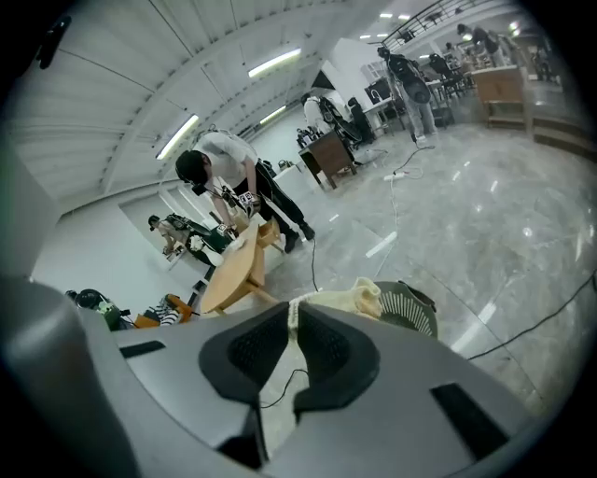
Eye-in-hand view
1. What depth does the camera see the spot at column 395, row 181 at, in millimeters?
That's 1232 mm.
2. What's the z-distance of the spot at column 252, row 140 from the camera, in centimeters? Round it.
Around 430 cm.
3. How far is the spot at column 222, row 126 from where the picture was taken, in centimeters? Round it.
Around 327 cm.
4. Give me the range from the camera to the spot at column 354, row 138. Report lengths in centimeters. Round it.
Maybe 193 cm.
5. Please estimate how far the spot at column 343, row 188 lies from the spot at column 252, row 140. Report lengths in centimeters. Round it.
Around 418 cm, point to point.
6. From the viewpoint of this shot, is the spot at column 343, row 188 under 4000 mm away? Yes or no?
yes
